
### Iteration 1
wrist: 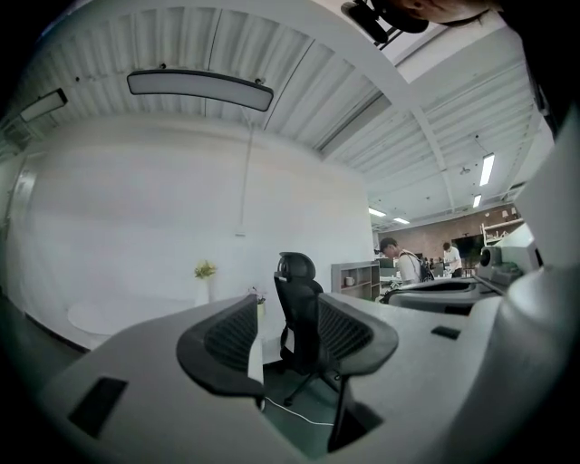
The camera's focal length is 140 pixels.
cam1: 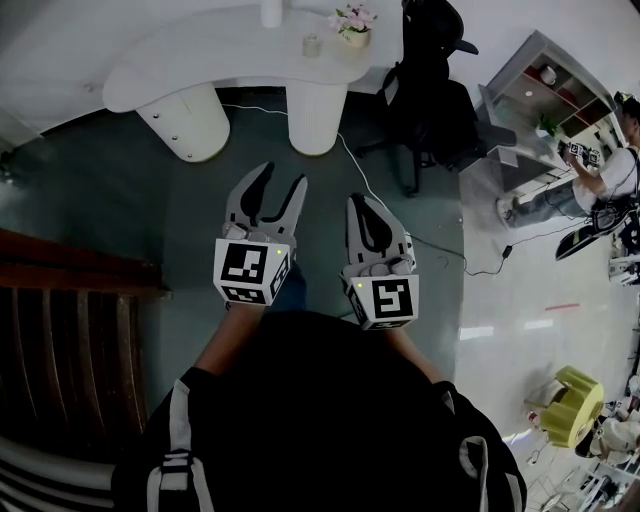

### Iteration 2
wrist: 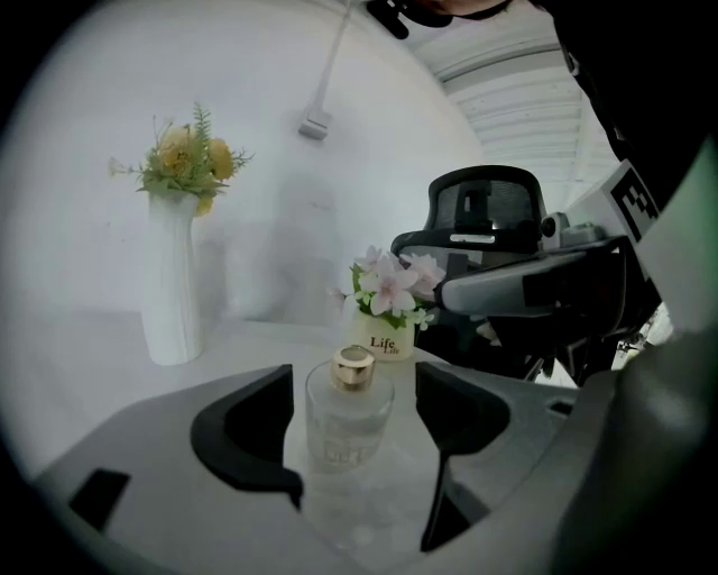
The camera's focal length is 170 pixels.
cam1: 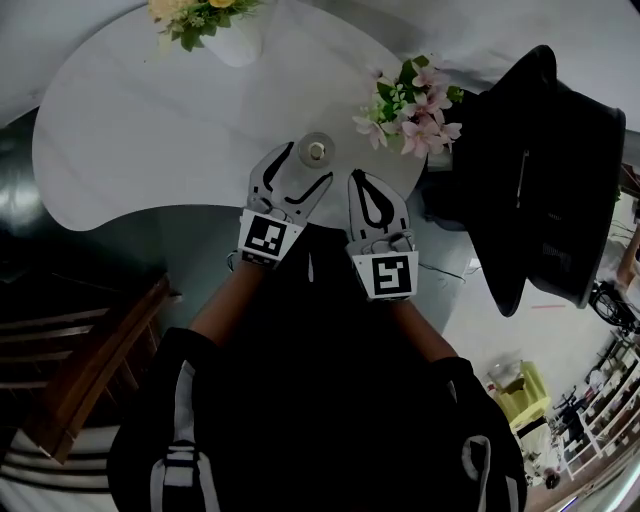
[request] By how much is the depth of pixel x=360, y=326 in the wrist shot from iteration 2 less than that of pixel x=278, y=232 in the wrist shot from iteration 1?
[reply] 1.02 metres
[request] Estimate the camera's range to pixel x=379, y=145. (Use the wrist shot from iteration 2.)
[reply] around 0.57 metres
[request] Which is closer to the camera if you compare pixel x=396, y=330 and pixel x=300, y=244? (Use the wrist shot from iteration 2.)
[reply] pixel x=396, y=330
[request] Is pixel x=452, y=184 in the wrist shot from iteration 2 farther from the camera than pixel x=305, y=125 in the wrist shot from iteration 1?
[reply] no
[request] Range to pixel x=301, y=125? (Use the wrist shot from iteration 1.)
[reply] around 1.43 metres
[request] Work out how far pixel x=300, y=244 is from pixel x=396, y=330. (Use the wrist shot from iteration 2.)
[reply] around 0.38 metres
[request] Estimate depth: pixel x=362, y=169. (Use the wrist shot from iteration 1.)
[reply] around 2.16 metres
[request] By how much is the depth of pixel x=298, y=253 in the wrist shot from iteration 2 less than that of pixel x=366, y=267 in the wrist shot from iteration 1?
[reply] 1.17 metres
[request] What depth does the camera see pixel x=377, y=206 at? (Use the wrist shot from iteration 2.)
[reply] around 0.62 metres
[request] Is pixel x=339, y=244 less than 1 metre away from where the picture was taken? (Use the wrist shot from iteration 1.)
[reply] no
